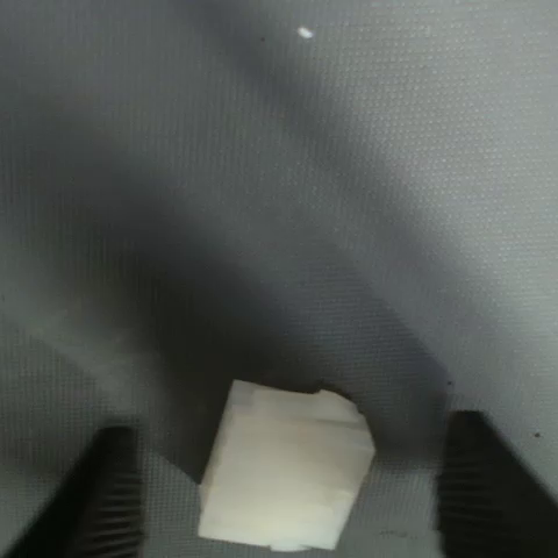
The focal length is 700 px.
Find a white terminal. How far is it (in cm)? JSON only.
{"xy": [292, 453], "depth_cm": 10.9}
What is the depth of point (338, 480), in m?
0.111
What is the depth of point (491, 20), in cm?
9.3
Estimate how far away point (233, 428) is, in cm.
10.7
